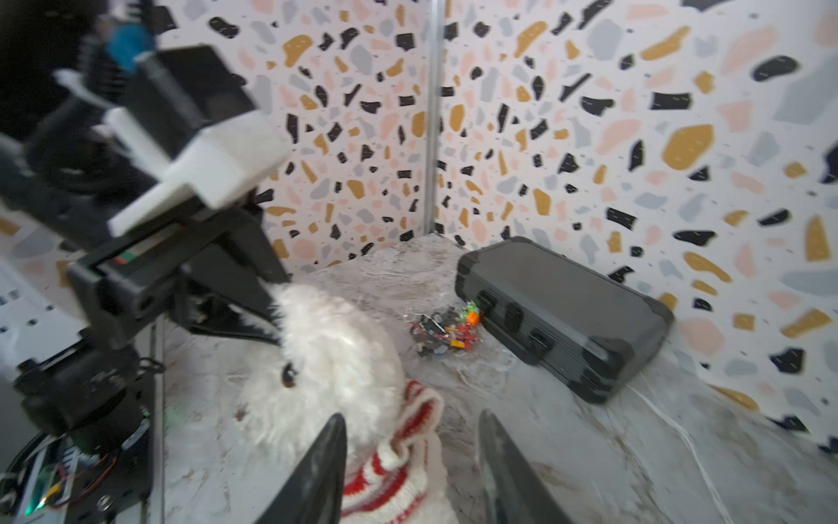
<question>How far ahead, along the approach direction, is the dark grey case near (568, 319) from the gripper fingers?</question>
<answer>30.5 cm in the pointing direction.</answer>
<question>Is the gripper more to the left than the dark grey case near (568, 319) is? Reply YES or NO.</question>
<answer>YES</answer>
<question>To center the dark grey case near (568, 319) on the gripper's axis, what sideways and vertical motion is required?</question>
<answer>Go 24.8 cm to the right and 19.8 cm down.</answer>
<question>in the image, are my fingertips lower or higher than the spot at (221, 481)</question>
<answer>In the image, the fingertips appear higher than the spot at (221, 481).</answer>
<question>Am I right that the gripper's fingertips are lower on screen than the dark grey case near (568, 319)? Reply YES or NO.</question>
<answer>YES.</answer>
